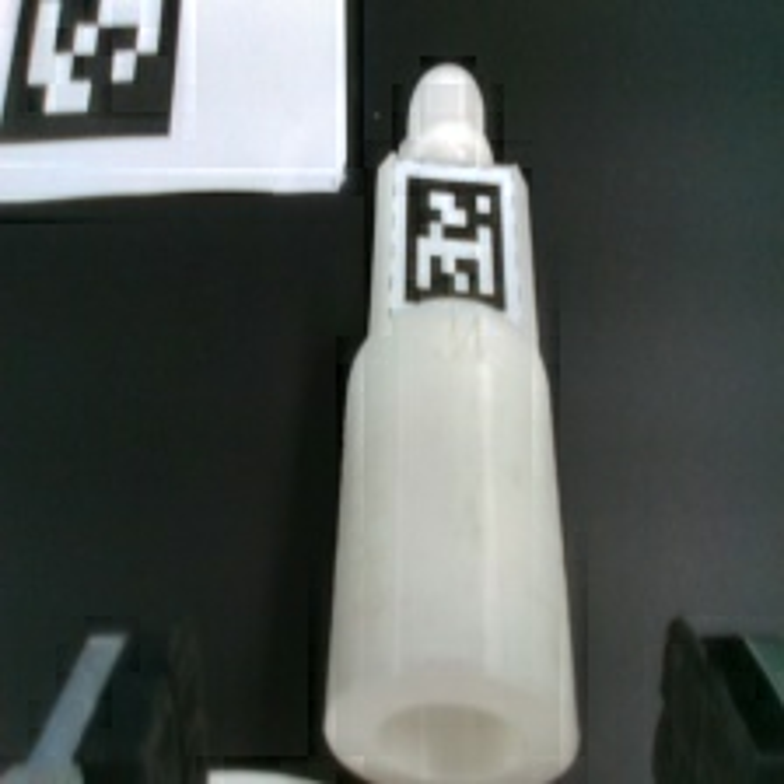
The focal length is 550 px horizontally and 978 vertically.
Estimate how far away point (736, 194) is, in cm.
16.0
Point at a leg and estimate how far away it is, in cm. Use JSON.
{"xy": [449, 456], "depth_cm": 9.4}
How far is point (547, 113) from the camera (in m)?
0.165
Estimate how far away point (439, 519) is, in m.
0.091
